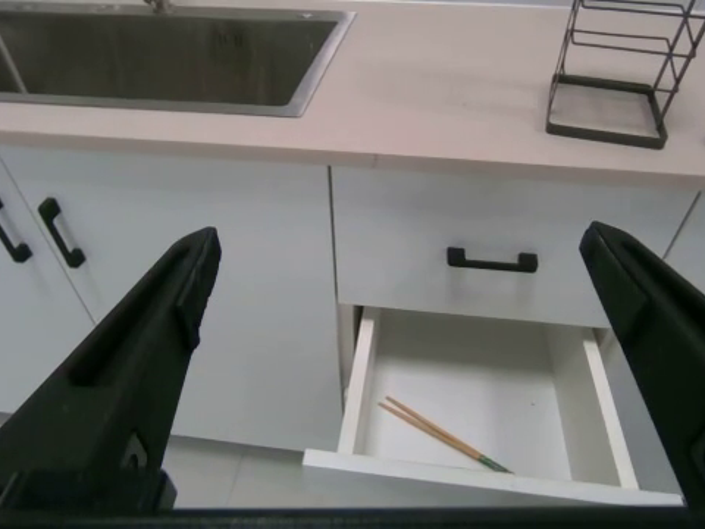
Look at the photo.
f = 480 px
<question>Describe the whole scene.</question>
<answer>A pale countertop with a metal sink and a black wire rack sits above white cabinets with black handles. A lower drawer is pulled out, with a pair of thin wooden sticks with green ends inside. Two dark gripper fingers reach in from the left and right edges.</answer>
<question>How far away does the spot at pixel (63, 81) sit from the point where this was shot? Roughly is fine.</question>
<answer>39in, roughly.</answer>
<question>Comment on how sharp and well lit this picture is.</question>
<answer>The picture is slightly soft but evenly lit, so the main objects are easy to make out.</answer>
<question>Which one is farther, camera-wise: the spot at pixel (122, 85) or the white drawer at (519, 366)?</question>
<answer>The spot at pixel (122, 85) sits farther back.</answer>
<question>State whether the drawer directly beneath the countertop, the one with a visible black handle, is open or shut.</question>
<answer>Shut</answer>
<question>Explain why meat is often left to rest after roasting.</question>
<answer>Resting lets the juices settle so that less liquid runs out when the meat is cut.</answer>
